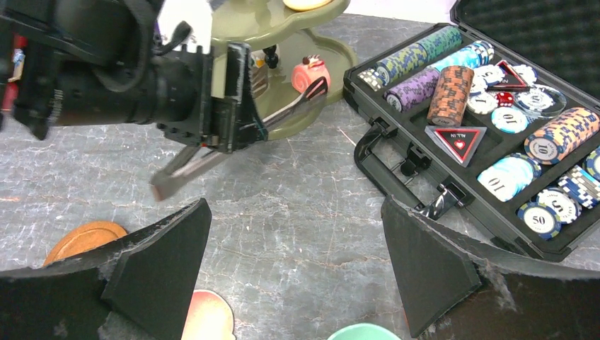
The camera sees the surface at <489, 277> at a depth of 6.6 centimeters.
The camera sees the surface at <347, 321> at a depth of 31.8 centimeters.
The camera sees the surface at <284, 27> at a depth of 34.8 centimeters.
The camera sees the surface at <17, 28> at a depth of 16.0 centimeters.
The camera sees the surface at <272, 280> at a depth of 34.7 centimeters.
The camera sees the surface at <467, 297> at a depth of 7.5 centimeters.
